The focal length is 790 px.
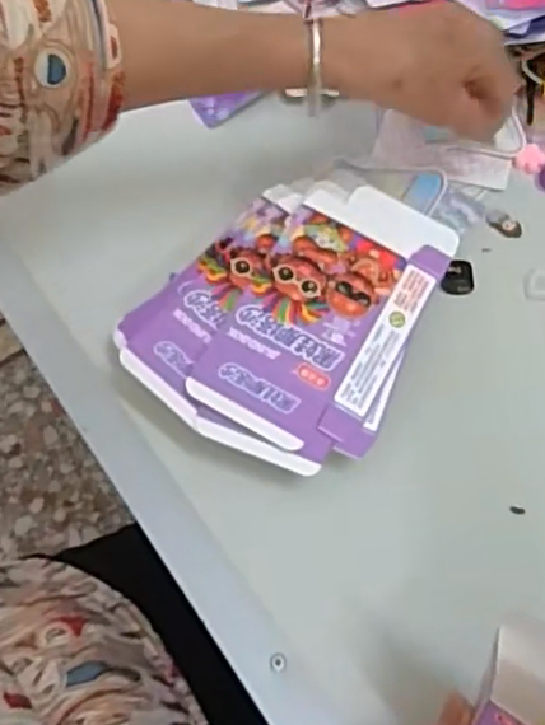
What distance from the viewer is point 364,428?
0.390 m

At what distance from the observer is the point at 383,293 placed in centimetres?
40.8

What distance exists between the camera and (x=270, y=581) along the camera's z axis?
393 mm

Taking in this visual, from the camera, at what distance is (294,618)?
1.261 feet

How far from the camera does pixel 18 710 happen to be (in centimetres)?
31.5

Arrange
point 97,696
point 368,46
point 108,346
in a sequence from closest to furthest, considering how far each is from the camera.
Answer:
1. point 368,46
2. point 97,696
3. point 108,346

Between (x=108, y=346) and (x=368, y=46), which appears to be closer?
(x=368, y=46)

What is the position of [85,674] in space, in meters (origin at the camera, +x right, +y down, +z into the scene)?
(-0.087, 0.147, 0.406)

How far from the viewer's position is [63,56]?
32.2 centimetres

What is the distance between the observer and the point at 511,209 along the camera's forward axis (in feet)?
1.560

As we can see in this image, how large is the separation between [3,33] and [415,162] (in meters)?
0.271

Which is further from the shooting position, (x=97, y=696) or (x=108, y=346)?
(x=108, y=346)

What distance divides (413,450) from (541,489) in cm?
6.7

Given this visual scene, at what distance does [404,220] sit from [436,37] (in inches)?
3.87

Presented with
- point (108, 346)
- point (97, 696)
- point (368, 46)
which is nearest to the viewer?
point (368, 46)

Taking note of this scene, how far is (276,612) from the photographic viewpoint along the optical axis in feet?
1.266

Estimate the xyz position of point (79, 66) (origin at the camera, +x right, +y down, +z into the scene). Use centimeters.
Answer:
(-8.0, -12.5, 32.7)

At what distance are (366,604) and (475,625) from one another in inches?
2.01

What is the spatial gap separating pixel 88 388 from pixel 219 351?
0.303ft

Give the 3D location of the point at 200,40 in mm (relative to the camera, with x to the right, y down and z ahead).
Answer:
(-32, -147, 346)

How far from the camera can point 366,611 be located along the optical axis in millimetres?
384

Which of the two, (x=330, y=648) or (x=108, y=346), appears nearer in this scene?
(x=330, y=648)

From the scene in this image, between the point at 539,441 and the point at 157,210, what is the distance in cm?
26.5
